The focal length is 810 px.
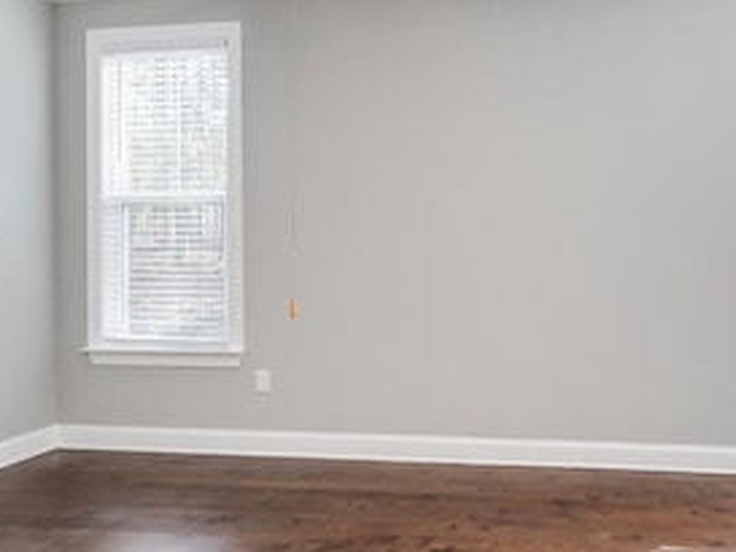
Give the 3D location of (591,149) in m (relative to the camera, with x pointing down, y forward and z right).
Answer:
(-0.65, 4.00, 1.15)

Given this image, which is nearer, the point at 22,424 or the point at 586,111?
the point at 586,111

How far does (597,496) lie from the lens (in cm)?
364

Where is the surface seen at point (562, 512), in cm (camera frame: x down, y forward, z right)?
(103, 347, 85)

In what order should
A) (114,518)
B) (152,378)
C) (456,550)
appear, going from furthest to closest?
(152,378) → (114,518) → (456,550)

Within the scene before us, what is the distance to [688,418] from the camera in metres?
3.89

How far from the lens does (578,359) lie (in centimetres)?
408

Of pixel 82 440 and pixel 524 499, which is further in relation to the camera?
pixel 82 440

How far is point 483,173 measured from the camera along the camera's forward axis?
422 centimetres

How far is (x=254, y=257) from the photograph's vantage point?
15.4ft

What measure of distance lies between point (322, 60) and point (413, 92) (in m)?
0.56

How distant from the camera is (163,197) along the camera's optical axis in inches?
192

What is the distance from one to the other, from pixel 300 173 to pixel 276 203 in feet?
0.70

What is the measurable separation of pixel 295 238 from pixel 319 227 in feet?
0.50

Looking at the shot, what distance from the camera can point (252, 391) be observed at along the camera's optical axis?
4763mm

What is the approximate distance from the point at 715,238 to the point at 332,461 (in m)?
2.35

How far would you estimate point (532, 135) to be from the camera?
411 centimetres

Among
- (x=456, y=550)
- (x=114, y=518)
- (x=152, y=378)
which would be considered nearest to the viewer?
(x=456, y=550)

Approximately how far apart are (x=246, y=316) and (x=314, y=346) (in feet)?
1.38

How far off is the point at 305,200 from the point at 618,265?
68.5 inches

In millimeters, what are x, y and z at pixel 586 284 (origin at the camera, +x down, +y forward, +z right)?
(43, 4046, 1127)

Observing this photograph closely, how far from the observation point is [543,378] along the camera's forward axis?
4154 mm

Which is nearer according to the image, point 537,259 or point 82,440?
point 537,259
